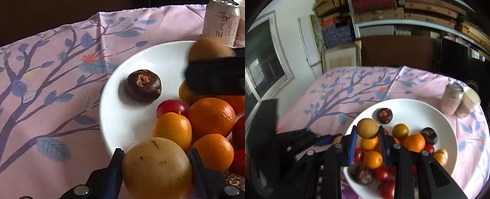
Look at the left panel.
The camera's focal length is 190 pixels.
Question: Depth of the large yellow fruit located at x=157, y=171 from the viewer? Answer in a sentence.
Answer: The z-distance from the camera to the large yellow fruit located at x=157, y=171 is 9.5 centimetres.

Question: What's the camera's distance to the pink tablecloth located at x=9, y=119? Answer in a sentence.
Answer: In camera coordinates, the pink tablecloth located at x=9, y=119 has a depth of 22.6 centimetres.

Question: Find the depth of the point at x=138, y=23. Answer in a sentence.
Answer: The estimated depth of the point at x=138, y=23 from the camera is 40.3 centimetres.

